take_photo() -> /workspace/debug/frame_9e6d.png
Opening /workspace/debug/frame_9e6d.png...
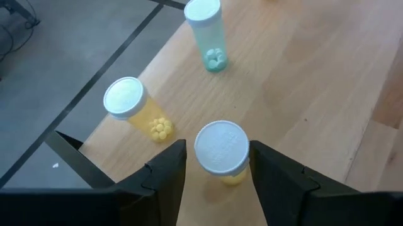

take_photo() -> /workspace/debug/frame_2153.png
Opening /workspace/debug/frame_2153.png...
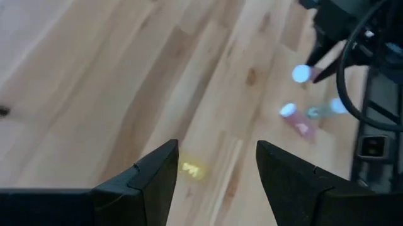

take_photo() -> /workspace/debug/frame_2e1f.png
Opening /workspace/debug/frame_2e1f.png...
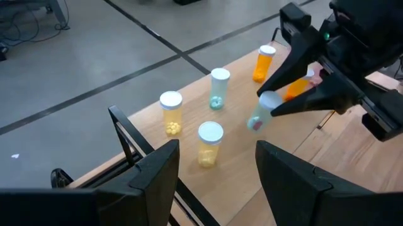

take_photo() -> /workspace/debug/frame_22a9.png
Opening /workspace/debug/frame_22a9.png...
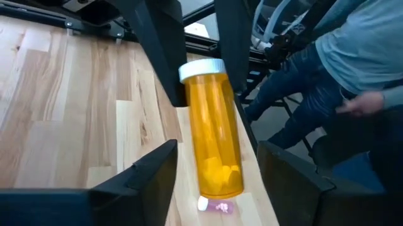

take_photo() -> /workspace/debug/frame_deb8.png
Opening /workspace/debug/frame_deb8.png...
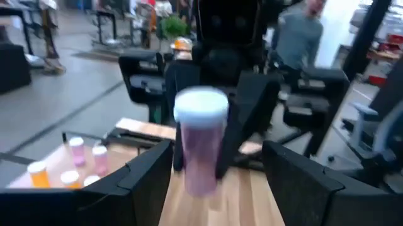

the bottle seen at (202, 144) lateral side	Left.
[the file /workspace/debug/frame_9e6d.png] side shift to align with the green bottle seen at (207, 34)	Left by 0.7 cm.
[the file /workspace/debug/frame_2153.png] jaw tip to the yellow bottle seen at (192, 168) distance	18.8 cm.
